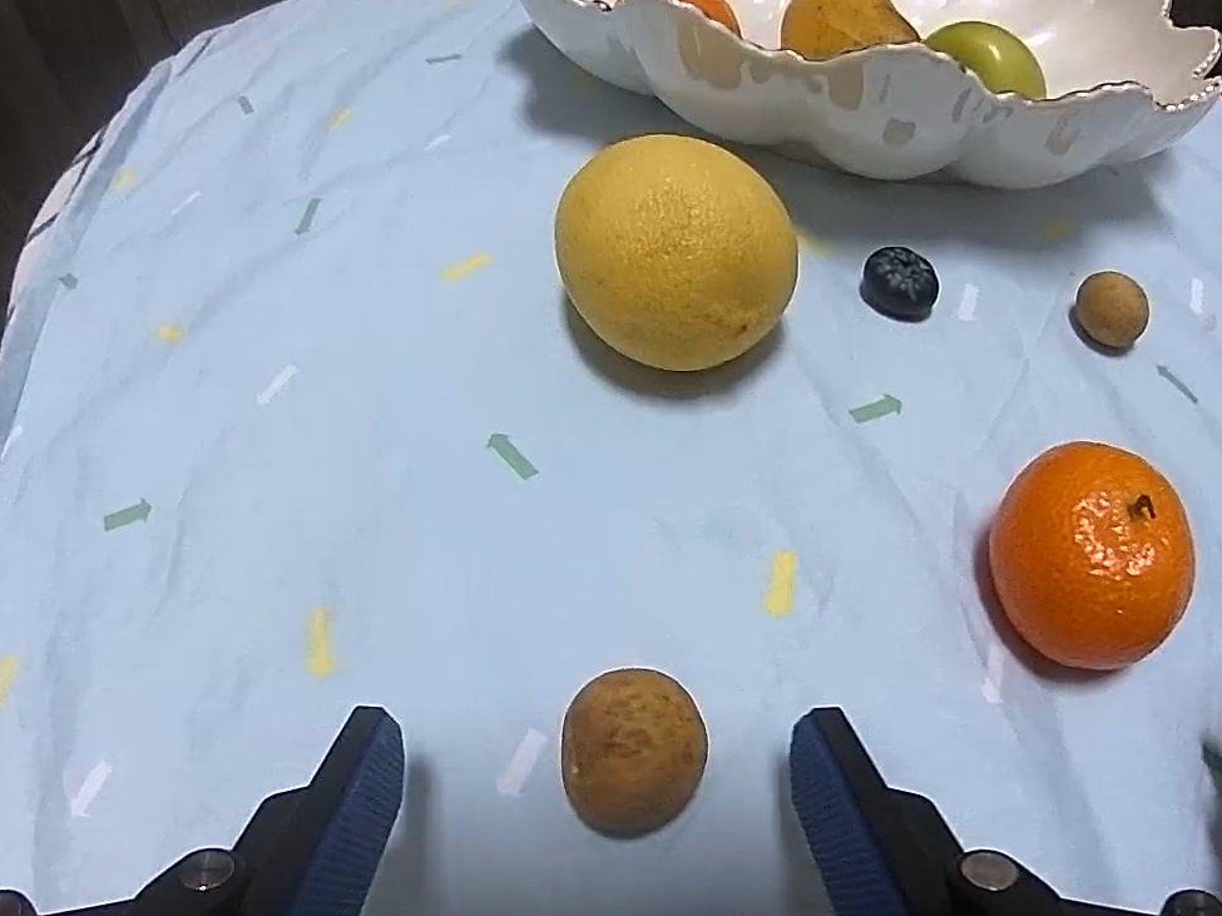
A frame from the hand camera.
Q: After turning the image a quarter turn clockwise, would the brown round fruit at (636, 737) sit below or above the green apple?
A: Above.
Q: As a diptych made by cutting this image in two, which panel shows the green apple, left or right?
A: Right.
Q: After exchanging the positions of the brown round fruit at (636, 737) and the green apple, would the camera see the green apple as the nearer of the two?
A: Yes.
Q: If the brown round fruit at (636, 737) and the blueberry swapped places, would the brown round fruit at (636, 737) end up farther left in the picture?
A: No.
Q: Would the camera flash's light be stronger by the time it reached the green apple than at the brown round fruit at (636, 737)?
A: No.
